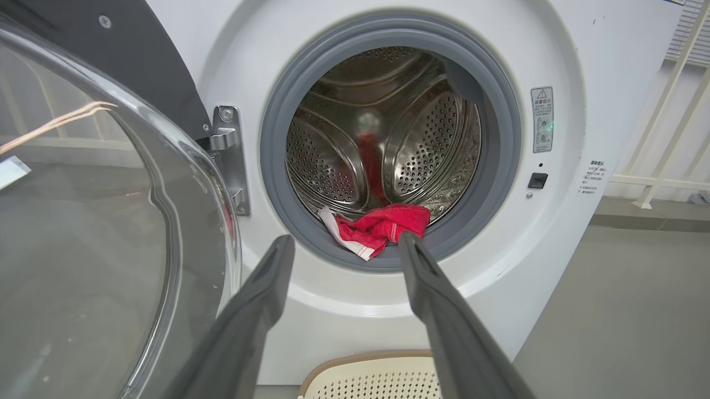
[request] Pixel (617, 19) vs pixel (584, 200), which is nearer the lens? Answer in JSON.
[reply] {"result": "pixel (617, 19)"}
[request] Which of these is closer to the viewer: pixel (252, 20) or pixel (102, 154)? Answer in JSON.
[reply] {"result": "pixel (102, 154)"}
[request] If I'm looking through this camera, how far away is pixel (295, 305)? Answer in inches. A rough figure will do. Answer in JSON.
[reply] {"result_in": 16}
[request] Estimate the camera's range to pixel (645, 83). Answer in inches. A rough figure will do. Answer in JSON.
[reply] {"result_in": 11}
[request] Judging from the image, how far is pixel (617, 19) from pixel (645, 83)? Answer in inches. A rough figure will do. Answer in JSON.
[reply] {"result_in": 3}
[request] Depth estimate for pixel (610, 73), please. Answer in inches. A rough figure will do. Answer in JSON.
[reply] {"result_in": 11}
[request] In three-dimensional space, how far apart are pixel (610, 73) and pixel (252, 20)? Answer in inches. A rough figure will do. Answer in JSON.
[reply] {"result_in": 15}
